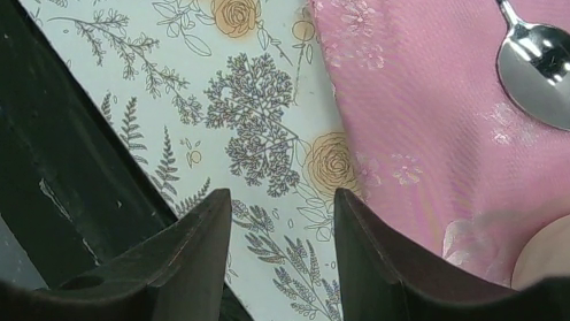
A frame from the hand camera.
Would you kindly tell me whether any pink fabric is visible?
Yes, on the right.

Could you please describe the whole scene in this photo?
A dark two-fingered gripper is held above a white surface printed with flowers and leafy sprigs. A pink cloth lies on the right with a shiny metal spoon on it, and part of a pale, rounded object shows at the lower right. A dark, worn edge runs along the left side.

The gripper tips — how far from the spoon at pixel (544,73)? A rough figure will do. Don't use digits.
One hundred thirty-six millimetres

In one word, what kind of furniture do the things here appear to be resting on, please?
Table

